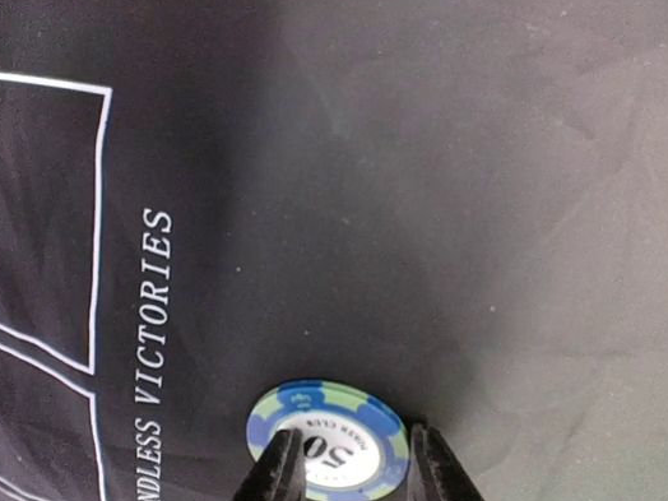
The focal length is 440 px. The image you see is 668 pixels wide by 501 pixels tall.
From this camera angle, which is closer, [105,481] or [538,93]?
[538,93]

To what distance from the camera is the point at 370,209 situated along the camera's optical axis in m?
0.078

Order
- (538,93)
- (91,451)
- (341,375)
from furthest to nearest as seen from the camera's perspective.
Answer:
(91,451) > (341,375) > (538,93)

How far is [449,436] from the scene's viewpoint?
93mm

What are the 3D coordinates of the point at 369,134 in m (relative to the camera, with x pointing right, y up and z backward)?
(0.006, 0.020, -0.074)

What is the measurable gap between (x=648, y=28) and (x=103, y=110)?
0.110 m

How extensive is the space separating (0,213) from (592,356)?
5.78 inches

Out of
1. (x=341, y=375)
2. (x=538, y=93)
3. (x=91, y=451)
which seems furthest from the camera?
(x=91, y=451)

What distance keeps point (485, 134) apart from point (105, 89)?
7.5cm

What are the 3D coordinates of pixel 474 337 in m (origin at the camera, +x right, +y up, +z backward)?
(0.028, -0.018, -0.084)

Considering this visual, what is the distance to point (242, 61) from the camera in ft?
0.237

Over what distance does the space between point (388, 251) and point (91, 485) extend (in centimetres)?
12.9

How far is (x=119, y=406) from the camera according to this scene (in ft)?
0.337

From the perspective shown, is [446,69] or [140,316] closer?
[446,69]

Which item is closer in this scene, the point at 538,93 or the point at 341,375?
the point at 538,93

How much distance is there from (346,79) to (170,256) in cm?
5.0

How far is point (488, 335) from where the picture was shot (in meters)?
0.084

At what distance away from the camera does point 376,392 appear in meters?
0.091

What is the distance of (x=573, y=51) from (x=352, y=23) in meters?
0.040

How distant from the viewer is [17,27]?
0.074 meters

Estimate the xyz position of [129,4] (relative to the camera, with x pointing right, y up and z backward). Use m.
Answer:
(-0.042, 0.048, -0.071)

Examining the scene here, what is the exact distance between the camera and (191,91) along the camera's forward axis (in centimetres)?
7.5

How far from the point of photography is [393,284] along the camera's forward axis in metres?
0.082
